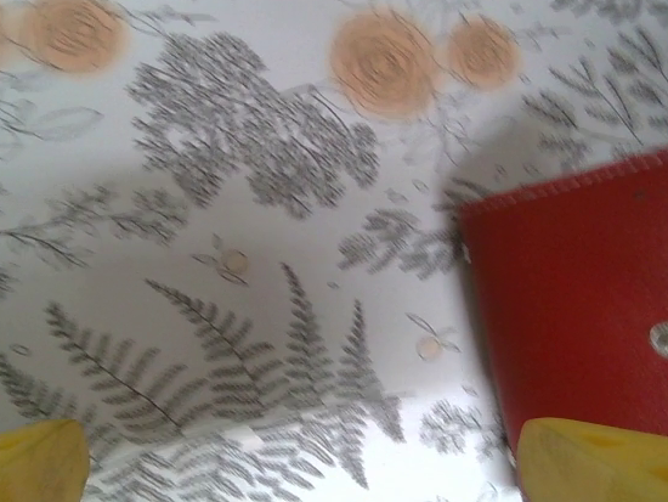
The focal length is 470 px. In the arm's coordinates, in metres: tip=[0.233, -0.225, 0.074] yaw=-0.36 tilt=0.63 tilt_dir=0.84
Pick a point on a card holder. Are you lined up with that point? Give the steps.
Card holder: at (587, 288)
Spot straight below the gripper: (271, 396)
Offset right in the image ≈ 0.087 m
Offset up in the image ≈ 0.032 m
Image right, in the arm's axes = (cos(yaw), sin(yaw)) = (cos(-0.36), sin(-0.36)) = (0.936, -0.352)
Image up, in the arm's axes = (-sin(yaw), cos(yaw)) = (0.352, 0.936)
Move = offset right × image right + offset up × image up = 0.087 × (0.936, -0.352) + 0.032 × (0.352, 0.936) = (0.093, -0.001) m
Target = tip + move = (0.233, -0.225) + (0.093, -0.001) = (0.326, -0.226) m
Distance to move = √(0.093² + (-0.001)²) = 0.093 m
Lined up (within 0.02 m)? 0.093 ≥ 0.02, so no
